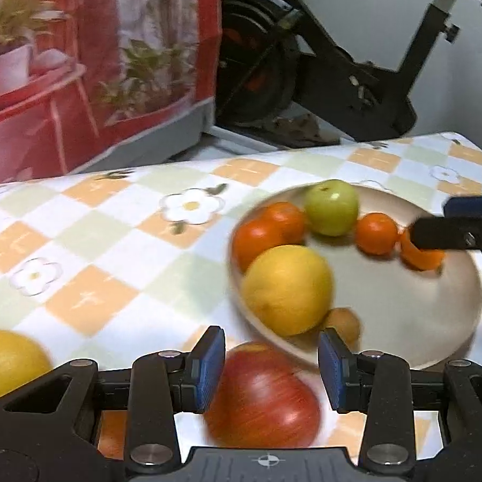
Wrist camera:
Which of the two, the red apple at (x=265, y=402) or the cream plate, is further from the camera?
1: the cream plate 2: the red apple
1
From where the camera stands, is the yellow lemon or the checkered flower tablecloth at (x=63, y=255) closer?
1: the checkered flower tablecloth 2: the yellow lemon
2
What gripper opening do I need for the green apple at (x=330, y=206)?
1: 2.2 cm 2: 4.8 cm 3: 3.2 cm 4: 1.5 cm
2
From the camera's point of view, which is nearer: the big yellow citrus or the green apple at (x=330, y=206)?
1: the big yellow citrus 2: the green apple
1
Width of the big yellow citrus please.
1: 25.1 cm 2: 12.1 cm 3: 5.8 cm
3
